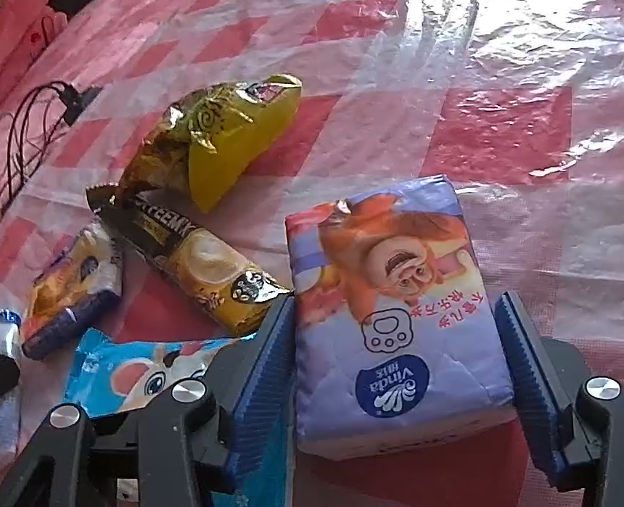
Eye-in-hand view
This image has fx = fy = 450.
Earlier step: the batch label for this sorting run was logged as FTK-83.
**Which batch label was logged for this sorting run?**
The logged batch label was FTK-83.

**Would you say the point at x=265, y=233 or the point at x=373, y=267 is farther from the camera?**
point at x=265, y=233

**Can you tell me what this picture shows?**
A two-fingered gripper is positioned around a Vinda pack, with several other colorful packages lying nearby.

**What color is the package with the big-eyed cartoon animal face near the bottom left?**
That package is bright blue.

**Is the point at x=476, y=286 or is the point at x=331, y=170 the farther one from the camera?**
point at x=331, y=170

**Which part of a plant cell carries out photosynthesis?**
The chloroplast

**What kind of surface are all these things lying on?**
They are lying on a shiny red and white checkered covering.

